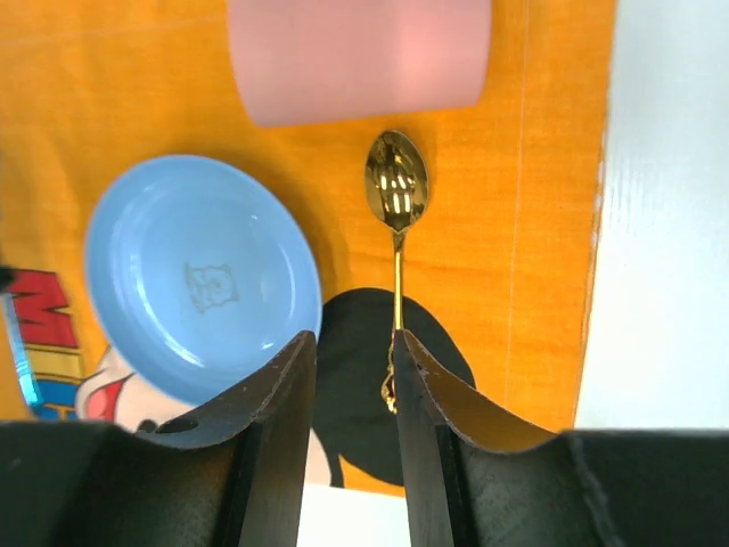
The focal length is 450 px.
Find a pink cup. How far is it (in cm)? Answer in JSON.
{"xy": [312, 59], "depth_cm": 23.1}
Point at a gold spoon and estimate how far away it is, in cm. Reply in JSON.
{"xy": [395, 173], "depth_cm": 27.8}
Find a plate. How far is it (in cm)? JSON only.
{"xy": [203, 278], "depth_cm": 35.5}
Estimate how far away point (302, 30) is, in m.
0.226
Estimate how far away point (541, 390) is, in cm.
31.0
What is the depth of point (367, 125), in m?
0.297
